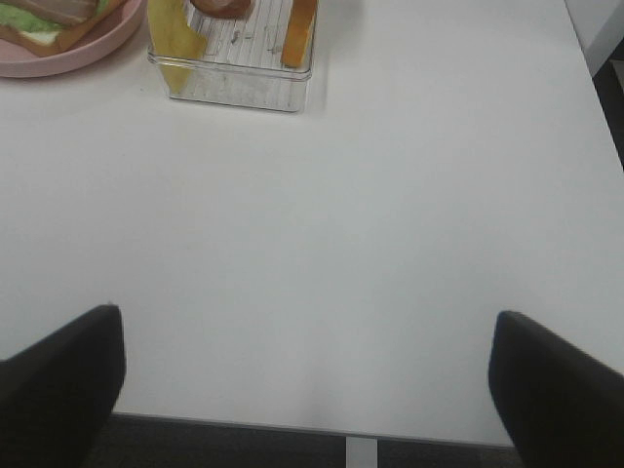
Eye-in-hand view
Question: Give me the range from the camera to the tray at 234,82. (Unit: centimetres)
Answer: 40.1 cm

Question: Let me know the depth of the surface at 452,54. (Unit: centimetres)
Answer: 48.6 cm

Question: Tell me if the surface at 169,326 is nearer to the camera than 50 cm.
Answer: yep

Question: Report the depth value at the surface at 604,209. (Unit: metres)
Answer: 0.403 m

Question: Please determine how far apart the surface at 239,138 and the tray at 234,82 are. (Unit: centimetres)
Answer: 4.6 cm

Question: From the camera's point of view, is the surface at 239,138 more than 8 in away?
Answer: yep

